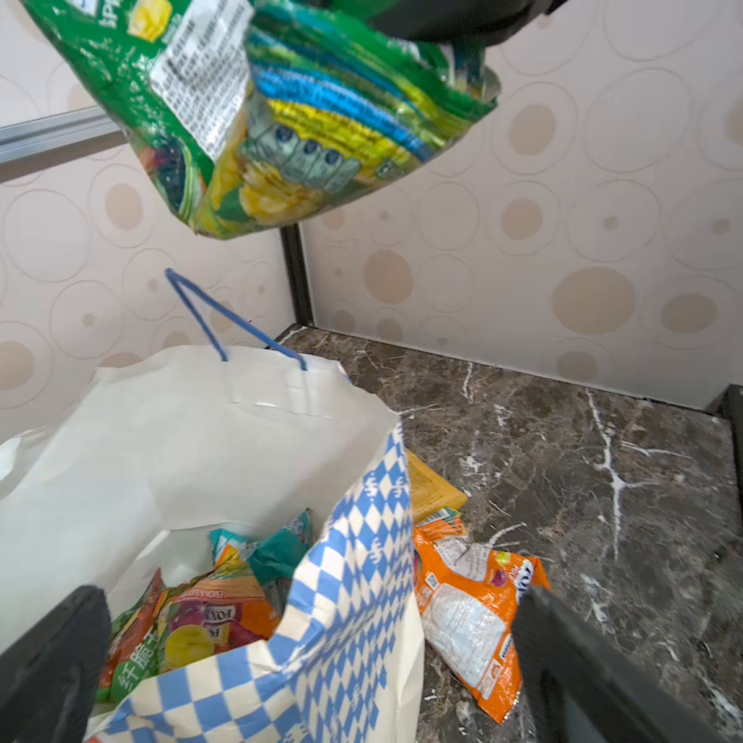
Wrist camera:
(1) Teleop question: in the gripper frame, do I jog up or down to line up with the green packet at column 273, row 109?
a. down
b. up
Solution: b
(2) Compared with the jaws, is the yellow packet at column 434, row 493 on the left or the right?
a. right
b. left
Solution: a
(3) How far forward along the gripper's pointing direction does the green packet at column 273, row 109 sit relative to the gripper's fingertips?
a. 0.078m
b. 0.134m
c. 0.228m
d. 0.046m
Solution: d
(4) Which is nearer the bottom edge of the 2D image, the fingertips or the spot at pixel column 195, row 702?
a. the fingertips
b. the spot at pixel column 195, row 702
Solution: b
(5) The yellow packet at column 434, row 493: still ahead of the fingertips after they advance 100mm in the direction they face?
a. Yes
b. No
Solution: a
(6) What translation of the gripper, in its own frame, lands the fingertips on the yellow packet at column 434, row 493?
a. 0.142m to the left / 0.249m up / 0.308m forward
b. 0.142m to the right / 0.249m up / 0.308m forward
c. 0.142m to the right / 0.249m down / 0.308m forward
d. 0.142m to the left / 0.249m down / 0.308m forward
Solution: c
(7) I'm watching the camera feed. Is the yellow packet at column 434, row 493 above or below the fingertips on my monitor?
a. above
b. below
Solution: a
